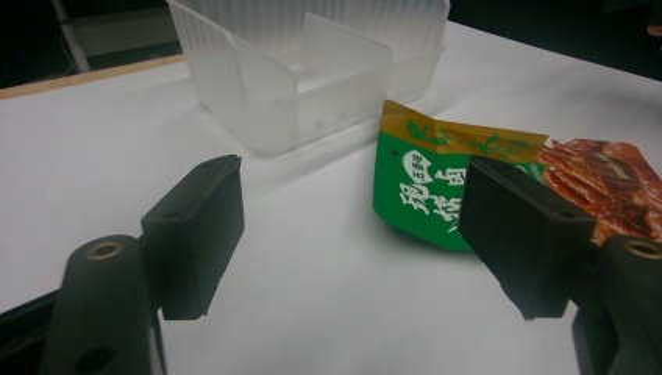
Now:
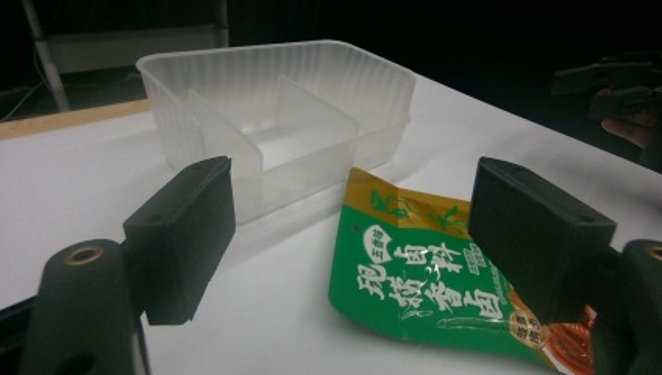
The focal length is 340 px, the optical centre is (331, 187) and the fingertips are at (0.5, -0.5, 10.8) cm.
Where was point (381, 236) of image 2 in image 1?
[421, 160]
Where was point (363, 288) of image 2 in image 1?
[406, 203]
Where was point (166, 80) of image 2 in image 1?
[194, 8]
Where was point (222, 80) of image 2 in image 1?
[250, 21]
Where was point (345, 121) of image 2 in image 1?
[377, 48]
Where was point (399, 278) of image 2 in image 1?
[442, 196]
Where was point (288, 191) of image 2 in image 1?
[322, 121]
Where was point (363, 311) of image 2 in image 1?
[410, 224]
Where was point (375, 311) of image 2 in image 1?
[422, 225]
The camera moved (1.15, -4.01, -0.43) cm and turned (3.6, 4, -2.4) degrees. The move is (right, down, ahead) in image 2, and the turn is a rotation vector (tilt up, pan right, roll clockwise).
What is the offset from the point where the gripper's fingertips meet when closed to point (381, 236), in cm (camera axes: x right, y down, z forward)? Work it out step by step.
Match in image 1: (421, 160)
Lens distortion: small
Without the rotation = (421, 160) rotated by (-3.6, -4, 2.4) degrees = (396, 185)
Shift in y = 185 - 236 = -51 px
Pixels from centre = 185 - 187 = -2 px
Depth = (focal length * move down - pixels from centre * move ahead) / shift = (340 * (-4.01) - (-2) * (-0.43)) / (-51) = (-1363.4 - 0.86) / (-51) = -1364.26 / (-51) = 26.8 cm
Right of the camera = (x - centre x) * depth / focal length = (381 - 331) * 26.8 / 340 = 3.9 cm
Down from the camera = (y - centre y) * depth / focal length = (236 - 187) * 26.8 / 340 = 3.9 cm
From the fingertips = (right, down, depth) - fingertips = (3.9, 3.9, 26.8) - (0.5, -0.5, 10.8) = (3.4, 4.4, 16.0) cm
Is that point where the fingertips would close? no
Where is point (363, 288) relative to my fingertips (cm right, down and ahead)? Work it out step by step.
Match in image 1: (406, 203)
Lens distortion: small
Without the rotation = (406, 203) rotated by (-3.6, -4, 2.4) degrees = (381, 227)
Shift in y = 227 - 288 = -61 px
Pixels from centre = 227 - 187 = 40 px
Depth = (focal length * move down - pixels from centre * move ahead) / shift = (340 * (-4.01) - 40 * (-0.43)) / (-61) = (-1363.4 - (-17.2)) / (-61) = -1346.2 / (-61) = 22.1 cm
Right of the camera = (x - centre x) * depth / focal length = (363 - 331) * 22.1 / 340 = 2.1 cm
Down from the camera = (y - centre y) * depth / focal length = (288 - 187) * 22.1 / 340 = 6.6 cm
From the fingertips = (right, down, depth) - fingertips = (2.1, 6.6, 22.1) - (0.5, -0.5, 10.8) = (1.6, 7.1, 11.3) cm
Is that point where the fingertips would close? no
